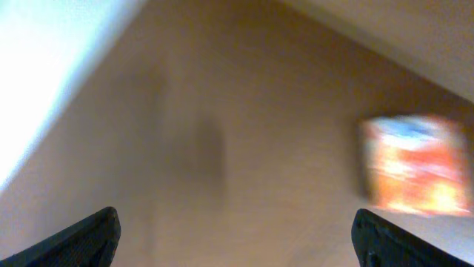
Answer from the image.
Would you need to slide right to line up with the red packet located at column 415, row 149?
Yes.
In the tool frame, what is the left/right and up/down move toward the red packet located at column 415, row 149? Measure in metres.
Right by 0.160 m / down by 0.030 m.
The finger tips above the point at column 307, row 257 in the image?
Yes.
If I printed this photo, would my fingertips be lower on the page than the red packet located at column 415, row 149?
Yes.
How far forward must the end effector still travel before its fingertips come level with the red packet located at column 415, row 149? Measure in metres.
0.115 m.
